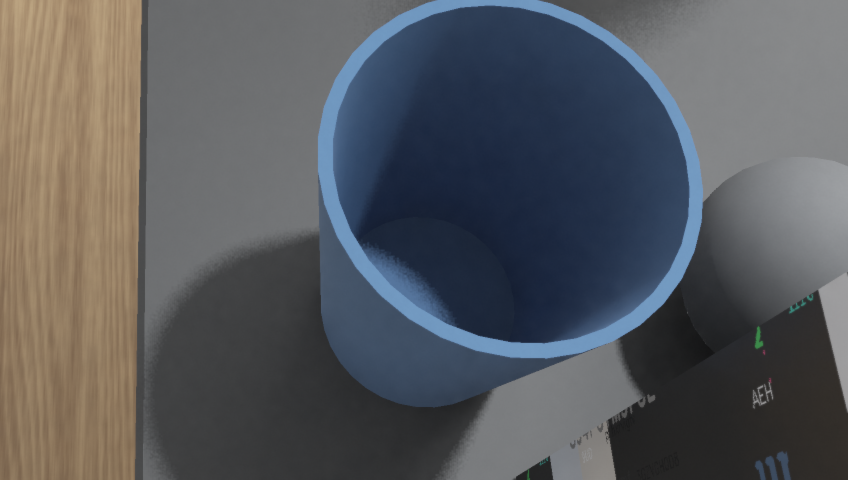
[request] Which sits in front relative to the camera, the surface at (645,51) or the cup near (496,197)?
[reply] The cup near (496,197)
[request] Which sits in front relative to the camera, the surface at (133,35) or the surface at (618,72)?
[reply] The surface at (618,72)
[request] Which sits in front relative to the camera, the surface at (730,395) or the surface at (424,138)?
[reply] The surface at (730,395)
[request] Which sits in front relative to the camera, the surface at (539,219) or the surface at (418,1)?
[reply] The surface at (539,219)
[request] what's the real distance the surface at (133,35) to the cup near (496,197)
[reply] 106.9 centimeters
